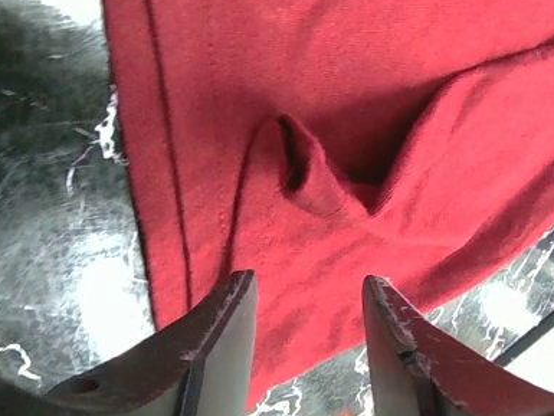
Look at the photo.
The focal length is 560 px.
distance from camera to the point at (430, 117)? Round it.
20 cm or so.

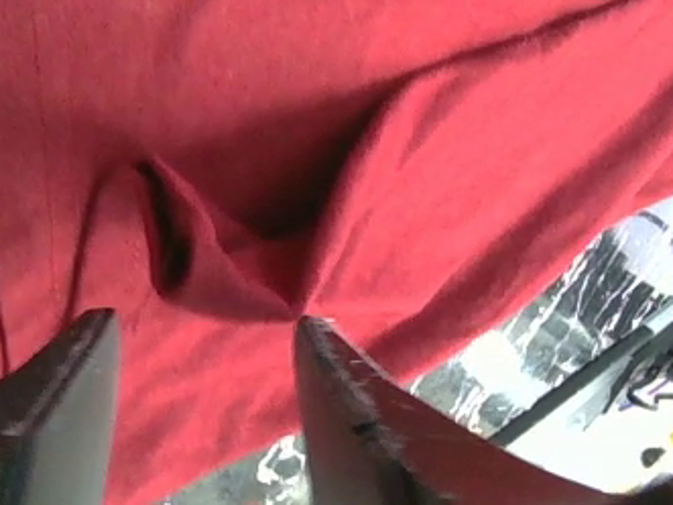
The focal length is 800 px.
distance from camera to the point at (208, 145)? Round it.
17 cm or so.

